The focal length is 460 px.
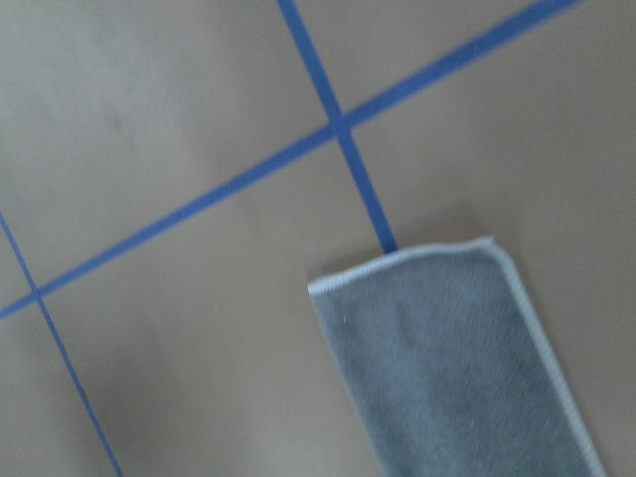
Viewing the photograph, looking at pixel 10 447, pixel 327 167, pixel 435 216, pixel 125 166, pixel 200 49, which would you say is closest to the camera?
pixel 435 216

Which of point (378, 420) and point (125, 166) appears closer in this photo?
point (378, 420)

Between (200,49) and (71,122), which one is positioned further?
(71,122)

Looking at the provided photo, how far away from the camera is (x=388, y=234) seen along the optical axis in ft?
0.933

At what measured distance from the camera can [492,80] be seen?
237mm

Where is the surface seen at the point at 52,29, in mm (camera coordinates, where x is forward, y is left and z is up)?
(378, 221, 172)

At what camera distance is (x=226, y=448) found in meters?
0.407

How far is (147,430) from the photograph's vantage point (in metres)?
0.456

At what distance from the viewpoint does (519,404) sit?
0.265 m

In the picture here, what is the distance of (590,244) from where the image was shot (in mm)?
234

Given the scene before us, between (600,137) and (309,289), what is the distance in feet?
0.616

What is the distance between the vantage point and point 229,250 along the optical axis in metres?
0.349

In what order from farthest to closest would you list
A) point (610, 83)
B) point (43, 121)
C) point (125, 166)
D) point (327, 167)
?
point (43, 121) → point (125, 166) → point (327, 167) → point (610, 83)

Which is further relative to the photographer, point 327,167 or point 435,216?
point 327,167

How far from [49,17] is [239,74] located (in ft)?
0.651

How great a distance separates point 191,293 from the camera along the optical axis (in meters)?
0.379

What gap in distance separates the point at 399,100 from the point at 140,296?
0.286 m

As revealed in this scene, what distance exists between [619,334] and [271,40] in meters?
0.260

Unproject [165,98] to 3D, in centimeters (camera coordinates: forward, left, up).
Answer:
(34.1, 11.4, 10.3)

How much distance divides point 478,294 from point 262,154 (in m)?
0.165

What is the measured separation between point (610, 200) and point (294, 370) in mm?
234

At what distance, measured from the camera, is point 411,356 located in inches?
11.41

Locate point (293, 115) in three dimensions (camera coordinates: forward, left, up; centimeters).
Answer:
(29.5, 1.6, 7.8)
